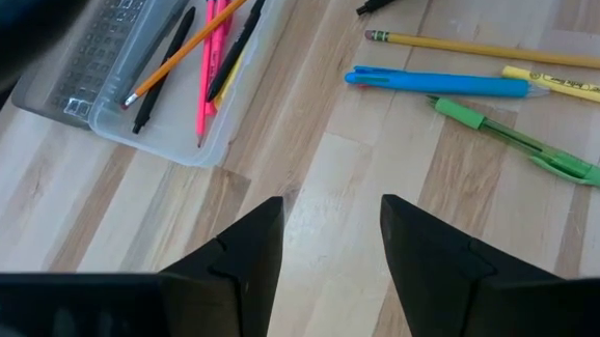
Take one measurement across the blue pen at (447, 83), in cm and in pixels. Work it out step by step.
Actual size ≈ 14.8 cm
Opposite edges: (346, 75), (548, 92)
Apparent size = √((548 - 346)² + (92 - 75)²) = 203 px
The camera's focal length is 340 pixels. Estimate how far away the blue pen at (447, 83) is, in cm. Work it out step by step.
Depth = focal length · actual size / apparent size = 340 · 14.8 / 203 = 24.8 cm
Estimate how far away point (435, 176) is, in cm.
24.7
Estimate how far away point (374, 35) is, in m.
0.29
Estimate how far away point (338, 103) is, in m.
0.29
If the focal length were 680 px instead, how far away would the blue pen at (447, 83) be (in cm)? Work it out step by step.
Depth = focal length · actual size / apparent size = 680 · 14.8 / 203 = 49.6 cm
